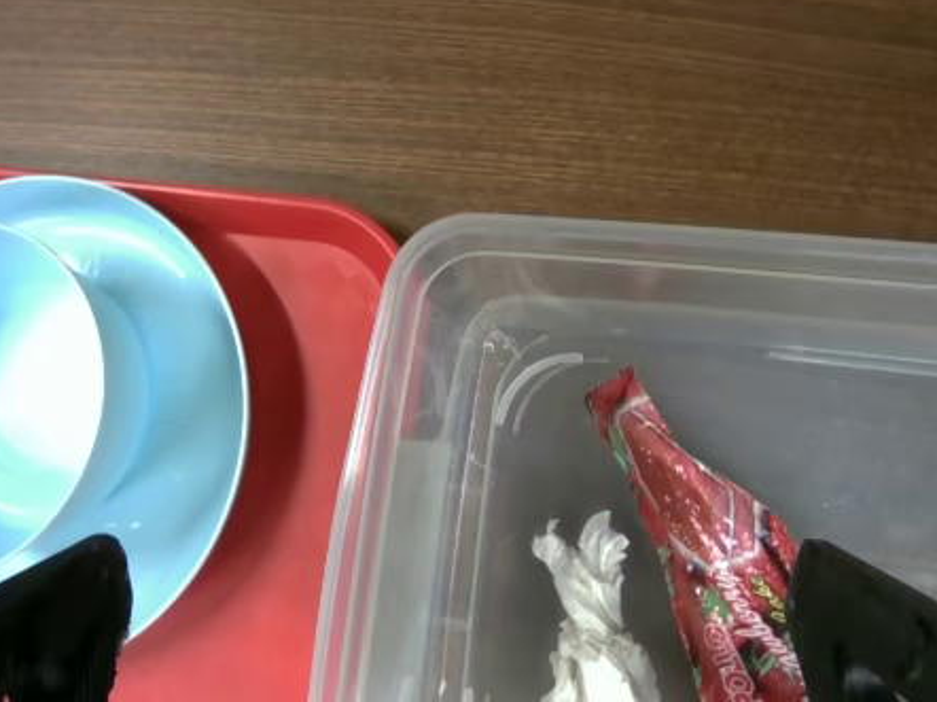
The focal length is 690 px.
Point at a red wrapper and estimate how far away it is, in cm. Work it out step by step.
Position in the image: (726, 543)
Edges: (660, 557), (773, 513)
Size in the image = √((773 - 660)² + (557 - 513)²) = 121 px
Physical size ≈ 3.8 cm
Depth = focal length · physical size / size in the image = 690 · 3.8 / 121 = 21.7 cm
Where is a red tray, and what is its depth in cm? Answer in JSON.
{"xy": [297, 253], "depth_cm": 26.6}
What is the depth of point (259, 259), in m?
0.268
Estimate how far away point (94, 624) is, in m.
0.086
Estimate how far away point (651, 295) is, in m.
0.182
